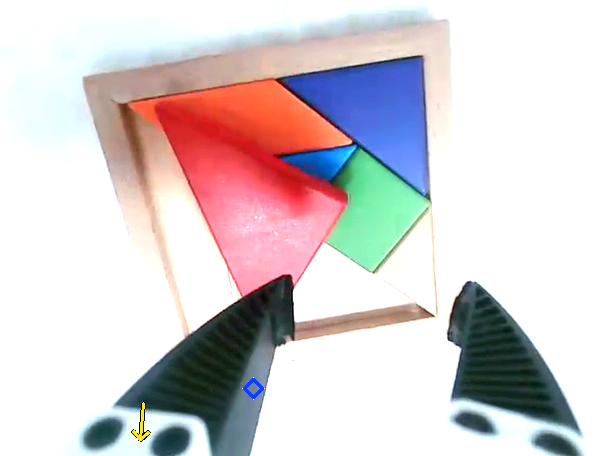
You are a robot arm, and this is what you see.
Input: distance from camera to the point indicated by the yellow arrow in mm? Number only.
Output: 72
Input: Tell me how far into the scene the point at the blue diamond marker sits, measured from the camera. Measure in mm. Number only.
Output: 99
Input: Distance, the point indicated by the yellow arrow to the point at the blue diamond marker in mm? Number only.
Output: 31
